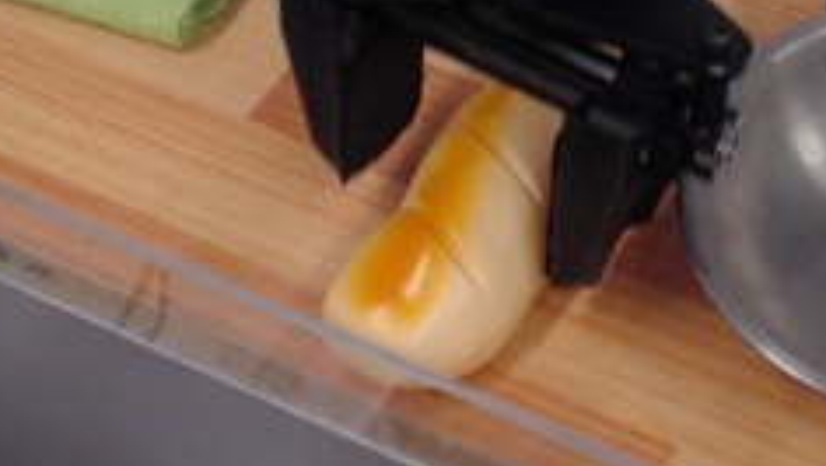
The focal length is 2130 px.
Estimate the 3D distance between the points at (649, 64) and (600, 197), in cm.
2.7
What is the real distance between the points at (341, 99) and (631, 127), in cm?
6.9
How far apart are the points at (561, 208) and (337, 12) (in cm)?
5.5
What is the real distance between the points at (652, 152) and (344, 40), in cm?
6.4
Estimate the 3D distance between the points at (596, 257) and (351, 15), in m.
0.064
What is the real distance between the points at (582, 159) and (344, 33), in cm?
5.5
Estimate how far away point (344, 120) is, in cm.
41.5
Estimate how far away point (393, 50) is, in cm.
42.2
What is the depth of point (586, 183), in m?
0.384
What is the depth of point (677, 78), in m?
0.380
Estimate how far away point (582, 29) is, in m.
0.370
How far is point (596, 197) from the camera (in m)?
0.385
